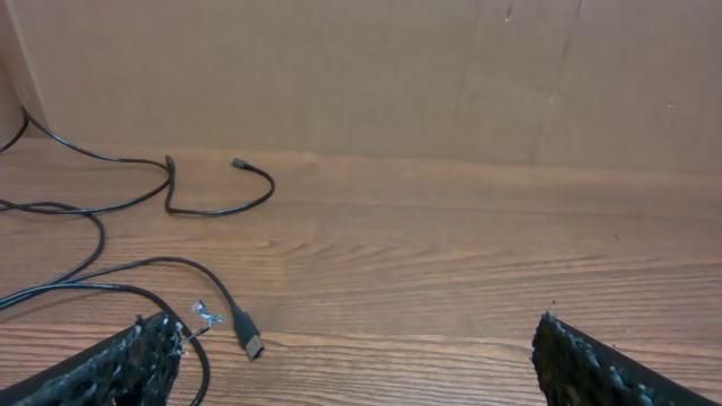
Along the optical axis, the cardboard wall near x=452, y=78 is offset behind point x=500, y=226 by 111 mm.
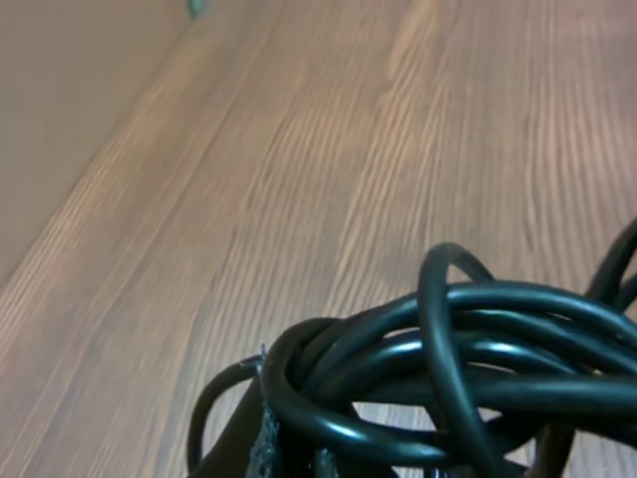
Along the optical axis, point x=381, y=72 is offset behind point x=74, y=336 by 142 mm.
